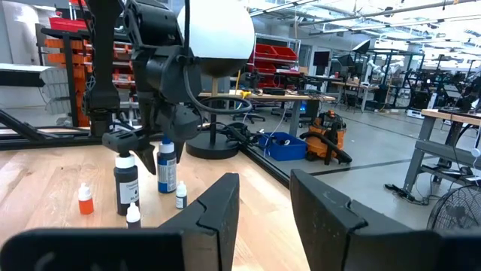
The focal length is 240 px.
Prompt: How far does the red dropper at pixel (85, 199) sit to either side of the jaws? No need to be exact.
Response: Lining my fingers up with the red dropper at pixel (85, 199) takes a sideways move of 26 centimeters left.

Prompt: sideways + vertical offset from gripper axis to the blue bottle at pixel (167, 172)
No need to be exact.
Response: To center the blue bottle at pixel (167, 172) on the tool axis, the gripper moves 15 centimeters left and 17 centimeters down.

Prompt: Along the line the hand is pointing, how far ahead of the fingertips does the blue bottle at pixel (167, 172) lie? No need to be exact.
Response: Ignoring sideways offset, the blue bottle at pixel (167, 172) is ahead of the fingertips along the gripper's pointing direction by 31 centimeters.

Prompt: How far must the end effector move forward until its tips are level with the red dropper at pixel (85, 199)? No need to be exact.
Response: The gripper's remaining advance to be level with the red dropper at pixel (85, 199) is 23 centimeters.

